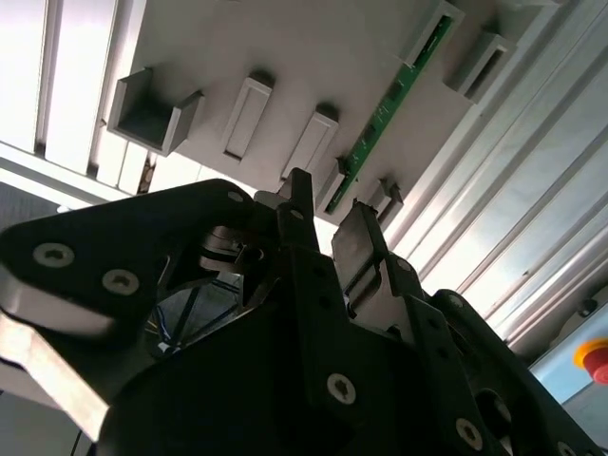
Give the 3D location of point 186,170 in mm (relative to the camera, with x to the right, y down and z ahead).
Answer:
(-88, -41, 284)

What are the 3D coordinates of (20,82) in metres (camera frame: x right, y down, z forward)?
(-0.194, -0.098, 0.255)

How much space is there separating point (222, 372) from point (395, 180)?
0.229 meters

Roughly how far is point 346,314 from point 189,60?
8.37 inches

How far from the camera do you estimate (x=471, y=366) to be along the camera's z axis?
0.352 feet

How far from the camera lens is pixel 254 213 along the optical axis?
11.4 cm

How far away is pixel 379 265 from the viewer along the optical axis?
0.128 m

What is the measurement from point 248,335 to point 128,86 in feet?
0.632

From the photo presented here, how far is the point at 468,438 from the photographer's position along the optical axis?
0.067 meters

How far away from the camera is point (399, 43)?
0.225 metres

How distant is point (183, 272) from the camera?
0.335ft

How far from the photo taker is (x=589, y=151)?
26.0cm

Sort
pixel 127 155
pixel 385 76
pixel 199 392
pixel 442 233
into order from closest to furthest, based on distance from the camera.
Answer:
1. pixel 199 392
2. pixel 385 76
3. pixel 127 155
4. pixel 442 233

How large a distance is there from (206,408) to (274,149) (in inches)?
8.61

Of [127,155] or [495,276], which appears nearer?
[127,155]

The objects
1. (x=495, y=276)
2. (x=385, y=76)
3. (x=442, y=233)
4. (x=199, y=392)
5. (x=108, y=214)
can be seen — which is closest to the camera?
(x=199, y=392)

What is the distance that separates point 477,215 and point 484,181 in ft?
0.093

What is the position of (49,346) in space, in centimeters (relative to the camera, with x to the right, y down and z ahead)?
(-4.3, 2.1, 6.3)

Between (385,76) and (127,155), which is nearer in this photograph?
(385,76)

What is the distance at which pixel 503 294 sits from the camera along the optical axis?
33.2cm

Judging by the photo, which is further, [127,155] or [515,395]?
[127,155]

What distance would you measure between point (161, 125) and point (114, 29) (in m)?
0.065

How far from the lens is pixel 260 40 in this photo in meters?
0.228
